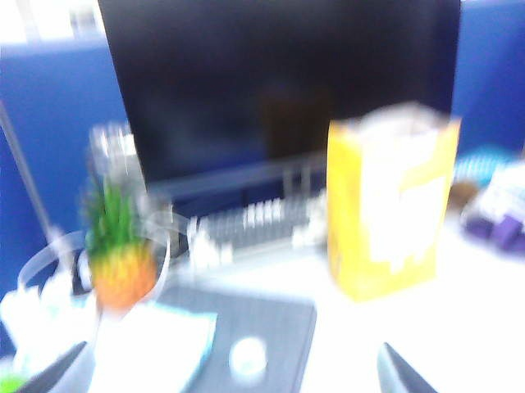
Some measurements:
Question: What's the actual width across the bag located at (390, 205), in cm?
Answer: Around 17.0 cm, I'd say.

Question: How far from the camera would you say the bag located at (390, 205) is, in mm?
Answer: I'd say 493 mm.

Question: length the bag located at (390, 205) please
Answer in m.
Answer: 0.289 m end to end.

